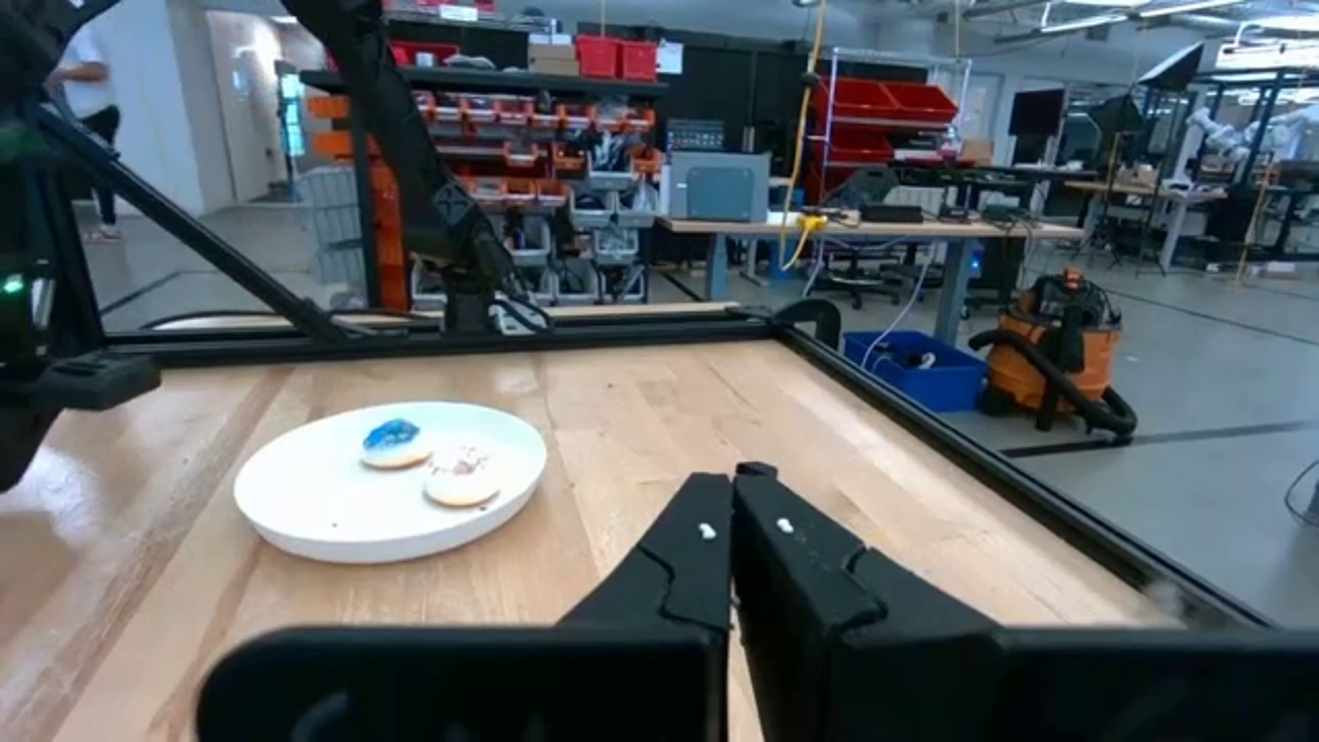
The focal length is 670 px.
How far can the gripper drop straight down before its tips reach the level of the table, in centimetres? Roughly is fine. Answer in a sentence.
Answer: The fingertips are 19 cm off the table.
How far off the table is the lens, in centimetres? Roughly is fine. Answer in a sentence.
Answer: The camera is 25 cm above the table.
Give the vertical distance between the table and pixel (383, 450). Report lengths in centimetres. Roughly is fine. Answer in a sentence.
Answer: Pixel (383, 450) is 2 cm above the table.
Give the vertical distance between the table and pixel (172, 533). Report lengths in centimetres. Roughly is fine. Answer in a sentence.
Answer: Pixel (172, 533) is 0 cm above the table.
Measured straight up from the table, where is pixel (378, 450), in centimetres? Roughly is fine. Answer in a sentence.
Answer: Measured up from the table, pixel (378, 450) is at 2 cm.
